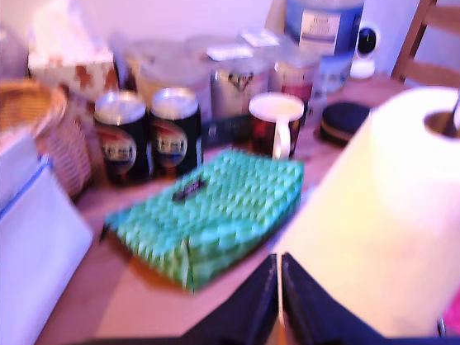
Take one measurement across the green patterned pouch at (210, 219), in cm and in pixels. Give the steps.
True size ≈ 21.4 cm
Endpoints: (141, 258), (303, 169)
Size in the image = √((303 − 141)² + (258 − 169)²) = 185 px
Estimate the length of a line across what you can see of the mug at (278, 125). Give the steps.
True size ≈ 6.7 cm
Endpoints: (253, 119), (298, 130)
Size in the image = √((298 − 253)² + (130 − 119)²) = 46 px
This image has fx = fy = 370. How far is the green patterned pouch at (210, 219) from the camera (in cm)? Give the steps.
Depth = focal length × true size / size in the image = 370 × 21.4 / 185 = 42.8 cm
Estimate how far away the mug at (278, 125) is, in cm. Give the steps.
Depth = focal length × true size / size in the image = 370 × 6.7 / 46 = 53.9 cm
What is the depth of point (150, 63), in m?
0.55
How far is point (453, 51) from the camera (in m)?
1.06
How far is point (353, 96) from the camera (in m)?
0.79
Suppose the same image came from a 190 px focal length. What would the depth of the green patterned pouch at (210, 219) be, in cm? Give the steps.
Depth = focal length × true size / size in the image = 190 × 21.4 / 185 = 22.0 cm
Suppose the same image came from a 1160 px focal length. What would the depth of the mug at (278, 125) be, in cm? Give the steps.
Depth = focal length × true size / size in the image = 1160 × 6.7 / 46 = 169.0 cm
